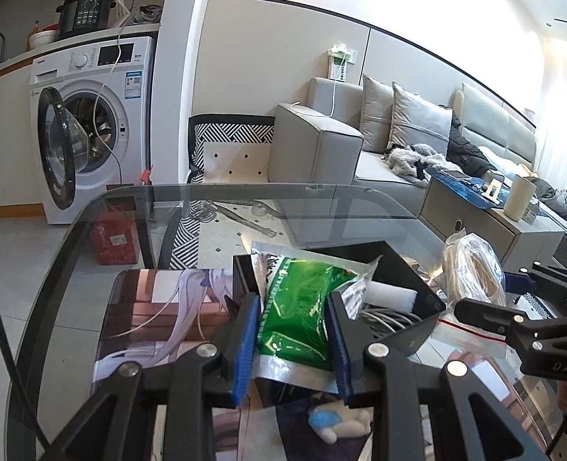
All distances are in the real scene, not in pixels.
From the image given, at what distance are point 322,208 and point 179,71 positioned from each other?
0.813m

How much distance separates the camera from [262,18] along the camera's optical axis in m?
1.174

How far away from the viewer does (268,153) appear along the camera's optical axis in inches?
65.22

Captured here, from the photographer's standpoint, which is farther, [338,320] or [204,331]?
[204,331]

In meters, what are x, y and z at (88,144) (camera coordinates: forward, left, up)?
(0.733, 0.715, 0.310)

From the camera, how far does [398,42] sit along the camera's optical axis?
137.5 centimetres

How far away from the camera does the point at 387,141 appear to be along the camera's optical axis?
140.5 centimetres

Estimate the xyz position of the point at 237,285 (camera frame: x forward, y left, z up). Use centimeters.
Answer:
(23.0, 4.1, -4.9)

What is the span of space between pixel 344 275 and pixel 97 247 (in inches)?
14.06

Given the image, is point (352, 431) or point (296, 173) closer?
point (352, 431)

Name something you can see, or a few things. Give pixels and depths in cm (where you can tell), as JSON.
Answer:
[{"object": "rope bag", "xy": [476, 269]}, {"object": "white roll", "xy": [390, 294], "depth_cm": 23.4}, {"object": "washing machine", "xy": [93, 118], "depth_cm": 78.8}, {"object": "green soft packet", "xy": [295, 312], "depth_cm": 10.9}, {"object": "grey sofa", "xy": [381, 144], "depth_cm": 142.0}, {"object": "black open box", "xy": [399, 273], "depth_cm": 26.8}]

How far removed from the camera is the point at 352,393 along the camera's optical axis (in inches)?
2.56

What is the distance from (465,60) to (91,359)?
8.810 ft

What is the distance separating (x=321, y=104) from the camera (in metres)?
1.423

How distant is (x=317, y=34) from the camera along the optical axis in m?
1.289

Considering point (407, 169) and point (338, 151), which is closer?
point (338, 151)

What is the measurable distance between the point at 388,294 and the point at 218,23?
5.300 feet

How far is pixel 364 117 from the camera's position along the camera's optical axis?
4.605 ft
